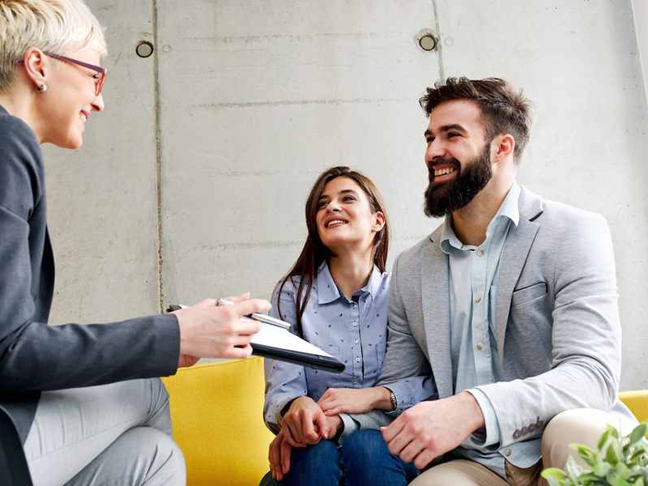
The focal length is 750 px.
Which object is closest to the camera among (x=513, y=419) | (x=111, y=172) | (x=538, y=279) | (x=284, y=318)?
(x=513, y=419)

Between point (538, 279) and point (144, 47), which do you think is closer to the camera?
point (538, 279)

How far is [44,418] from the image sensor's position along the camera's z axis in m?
1.18

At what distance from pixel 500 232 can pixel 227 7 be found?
7.68 feet

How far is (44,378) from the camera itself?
1.15 m

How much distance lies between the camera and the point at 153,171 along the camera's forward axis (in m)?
3.56

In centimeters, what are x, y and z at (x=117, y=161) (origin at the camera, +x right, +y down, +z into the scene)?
(-98, -39, 356)

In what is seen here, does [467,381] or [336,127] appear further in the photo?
[336,127]

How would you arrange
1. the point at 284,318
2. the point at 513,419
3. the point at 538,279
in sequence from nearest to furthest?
1. the point at 513,419
2. the point at 538,279
3. the point at 284,318

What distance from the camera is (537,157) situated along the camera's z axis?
369 cm

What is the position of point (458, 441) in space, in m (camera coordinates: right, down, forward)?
(0.27, 0.39, 1.49)

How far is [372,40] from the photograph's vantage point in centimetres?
375

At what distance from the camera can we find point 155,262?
11.3 ft

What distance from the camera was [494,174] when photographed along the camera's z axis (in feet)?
6.76

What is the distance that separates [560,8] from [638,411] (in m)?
2.26

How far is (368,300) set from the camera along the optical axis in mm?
2342

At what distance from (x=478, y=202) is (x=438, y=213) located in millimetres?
110

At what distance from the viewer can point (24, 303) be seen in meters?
1.15

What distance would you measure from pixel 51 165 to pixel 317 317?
1.87 meters

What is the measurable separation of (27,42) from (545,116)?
112 inches

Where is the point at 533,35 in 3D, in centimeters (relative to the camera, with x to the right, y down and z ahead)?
(106, -105, 382)

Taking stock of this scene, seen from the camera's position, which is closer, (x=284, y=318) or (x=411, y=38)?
(x=284, y=318)

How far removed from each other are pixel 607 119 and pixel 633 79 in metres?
0.26
